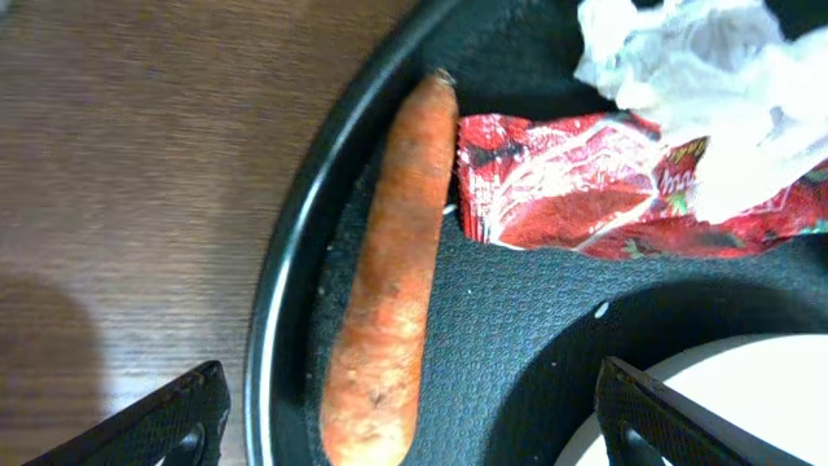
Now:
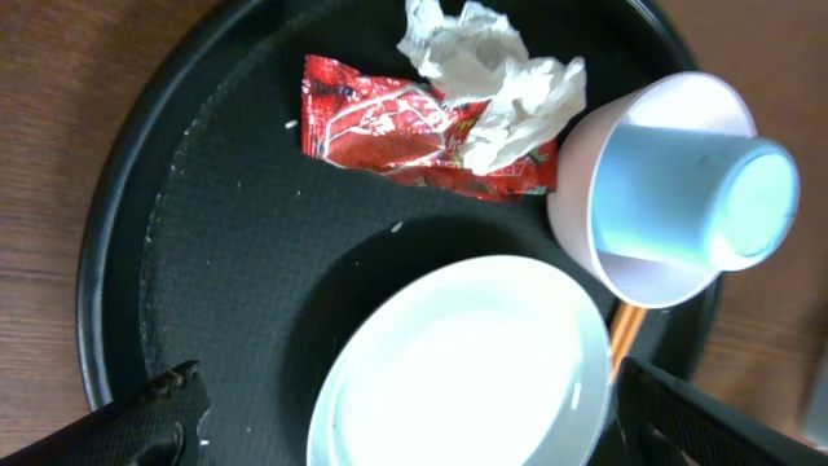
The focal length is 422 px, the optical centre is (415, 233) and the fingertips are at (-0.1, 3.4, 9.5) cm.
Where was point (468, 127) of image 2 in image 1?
[691, 155]
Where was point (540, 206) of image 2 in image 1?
[822, 248]
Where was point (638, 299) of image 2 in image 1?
out of view
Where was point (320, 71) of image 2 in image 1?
[478, 135]
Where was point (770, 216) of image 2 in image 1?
out of view
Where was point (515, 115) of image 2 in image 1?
[772, 128]
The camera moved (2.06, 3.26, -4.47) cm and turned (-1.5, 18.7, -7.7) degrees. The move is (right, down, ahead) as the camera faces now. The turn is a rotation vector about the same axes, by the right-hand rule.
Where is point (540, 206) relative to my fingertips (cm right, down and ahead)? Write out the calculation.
In image 1: (822, 248)
Lens distortion: small
Without the rotation = (822, 248) rotated by (1.5, -18.7, 7.7) degrees = (610, 270)
Parallax in x = 610 − 540 = 70 px
Pixels from centre = 610 − 415 = 195 px
Depth = (focal length × move right − pixels from centre × move ahead) ÷ parallax = (422 × 2.06 − 195 × (-4.47)) ÷ 70 = (869.32 − (-871.65)) ÷ 70 = 1740.97 ÷ 70 = 24.9 cm
Right of the camera = (x − centre x) × depth ÷ focal length = (540 − 415) × 24.9 ÷ 422 = 7.4 cm
Down from the camera = (y − centre y) × depth ÷ focal length = (206 − 233) × 24.9 ÷ 422 = -1.6 cm
Offset = (right, down, depth) − fingertips = (7.4, -1.6, 24.9) − (-0.1, 3.4, 9.5) = (7.5, -5.0, 15.4) cm
Would the fingertips close on that exact spot? no
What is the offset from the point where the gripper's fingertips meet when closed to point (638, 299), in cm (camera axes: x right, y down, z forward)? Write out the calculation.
In image 1: out of view, so can't triangulate
Depth ≈ 23.3 cm
Right of the camera = (x − centre x) × depth ÷ focal length = (638 − 415) × 23.3 ÷ 422 = 12.3 cm
Down from the camera = (y − centre y) × depth ÷ focal length = (299 − 233) × 23.3 ÷ 422 = 3.6 cm
Offset = (right, down, depth) − fingertips = (12.3, 3.6, 23.3) − (-0.1, 3.4, 9.5) = (12.4, 0.2, 13.8) cm
Would the fingertips close on that exact spot? no
